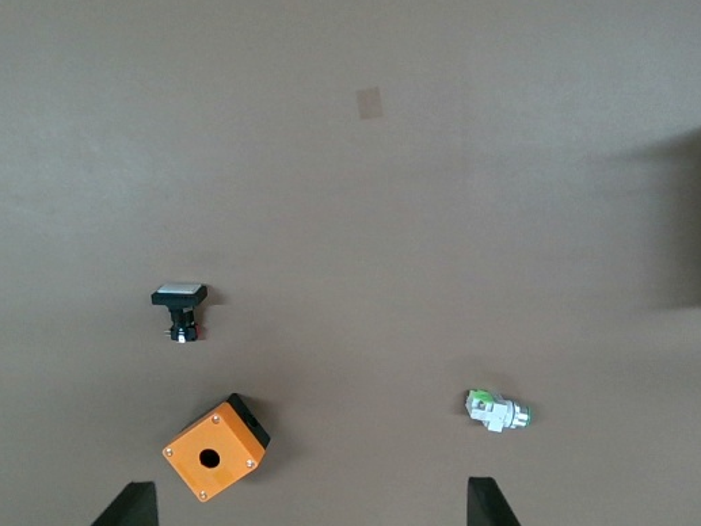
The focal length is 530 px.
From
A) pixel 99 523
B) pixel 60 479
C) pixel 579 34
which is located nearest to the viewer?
pixel 99 523

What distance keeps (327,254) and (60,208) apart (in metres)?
0.30

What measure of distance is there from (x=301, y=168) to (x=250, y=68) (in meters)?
0.11

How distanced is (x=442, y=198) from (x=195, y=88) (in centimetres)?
27.8

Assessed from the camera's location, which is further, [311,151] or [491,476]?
[491,476]

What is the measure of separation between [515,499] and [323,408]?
9.46 inches

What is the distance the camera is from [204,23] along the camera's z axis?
54.3 cm

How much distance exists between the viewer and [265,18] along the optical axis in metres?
0.54

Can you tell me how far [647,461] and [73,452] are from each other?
2.150 feet

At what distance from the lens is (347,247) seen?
557 mm

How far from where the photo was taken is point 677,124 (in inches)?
20.54

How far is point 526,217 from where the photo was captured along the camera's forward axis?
541mm

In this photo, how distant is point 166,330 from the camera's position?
1.908 feet

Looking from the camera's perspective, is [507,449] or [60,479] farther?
[60,479]

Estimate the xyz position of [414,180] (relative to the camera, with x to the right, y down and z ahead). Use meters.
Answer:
(0.065, -0.083, 0.545)

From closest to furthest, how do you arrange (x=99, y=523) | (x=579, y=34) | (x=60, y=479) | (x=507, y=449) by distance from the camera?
(x=99, y=523) → (x=579, y=34) → (x=507, y=449) → (x=60, y=479)

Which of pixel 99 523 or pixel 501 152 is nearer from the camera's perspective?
pixel 99 523

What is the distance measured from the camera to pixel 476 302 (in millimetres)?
555

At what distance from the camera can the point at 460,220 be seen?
546 millimetres

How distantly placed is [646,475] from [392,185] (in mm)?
422

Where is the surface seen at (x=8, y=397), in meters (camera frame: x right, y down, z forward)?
(-0.402, 0.159, 0.604)

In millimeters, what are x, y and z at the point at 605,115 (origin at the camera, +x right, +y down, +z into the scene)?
(252, -145, 526)

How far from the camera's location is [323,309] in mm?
567
